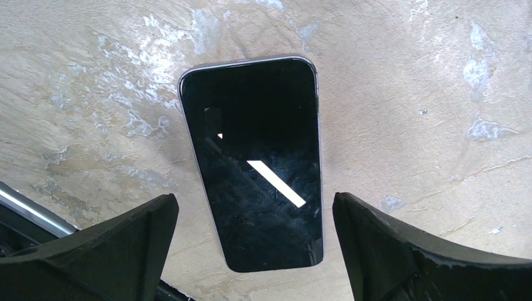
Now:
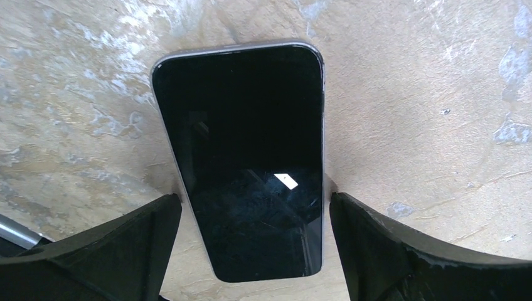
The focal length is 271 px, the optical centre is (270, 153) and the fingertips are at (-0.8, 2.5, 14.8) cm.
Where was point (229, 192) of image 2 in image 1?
[240, 184]
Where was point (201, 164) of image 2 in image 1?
[217, 159]
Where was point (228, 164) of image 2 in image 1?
[239, 159]
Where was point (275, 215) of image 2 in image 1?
[280, 206]
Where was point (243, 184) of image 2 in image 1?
[252, 177]
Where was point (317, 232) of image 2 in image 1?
[318, 222]
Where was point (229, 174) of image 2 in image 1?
[240, 167]
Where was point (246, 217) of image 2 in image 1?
[254, 207]
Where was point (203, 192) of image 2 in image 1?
[218, 184]
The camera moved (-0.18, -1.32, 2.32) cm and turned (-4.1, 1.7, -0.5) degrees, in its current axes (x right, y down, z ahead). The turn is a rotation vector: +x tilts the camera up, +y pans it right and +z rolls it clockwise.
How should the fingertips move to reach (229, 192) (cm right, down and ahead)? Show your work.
Same point in image 1: (240, 184)
Lens distortion: small
Without the rotation = (240, 184) rotated by (4.1, -1.7, 0.5) degrees = (232, 164)
Disparity in y = 164 - 192 = -28 px
Pixels from centre = 164 - 153 = 11 px
Depth = (focal length × move down - pixels from centre × move ahead) / disparity = (271 × (-1.32) - 11 × 2.32) / (-28) = (-357.72 - 25.52) / (-28) = -383.24 / (-28) = 13.7 cm
Right of the camera = (x - centre x) × depth / focal length = (229 - 270) × 13.7 / 271 = -2.1 cm
Down from the camera = (y - centre y) × depth / focal length = (192 - 153) × 13.7 / 271 = 2.0 cm
Offset = (right, down, depth) - fingertips = (-2.1, 2.0, 13.7) - (-0.8, 2.5, 14.8) = (-1.3, -0.5, -1.1) cm
Would the fingertips close on that exact spot? maybe
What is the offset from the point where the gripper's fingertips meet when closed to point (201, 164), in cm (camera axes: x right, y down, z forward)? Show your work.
Same point in image 1: (217, 159)
Lens distortion: small
Without the rotation = (217, 159) rotated by (4.1, -1.7, 0.5) degrees = (209, 139)
Disparity in y = 139 - 164 = -25 px
Pixels from centre = 139 - 153 = -14 px
Depth = (focal length × move down - pixels from centre × move ahead) / disparity = (271 × (-1.32) - (-14) × 2.32) / (-25) = (-357.72 - (-32.48)) / (-25) = -325.24 / (-25) = 13.0 cm
Right of the camera = (x - centre x) × depth / focal length = (201 - 270) × 13.0 / 271 = -3.3 cm
Down from the camera = (y - centre y) × depth / focal length = (164 - 153) × 13.0 / 271 = 0.5 cm
Offset = (right, down, depth) - fingertips = (-3.3, 0.5, 13.0) - (-0.8, 2.5, 14.8) = (-2.5, -2.0, -1.8) cm
Would the fingertips close on that exact spot? no
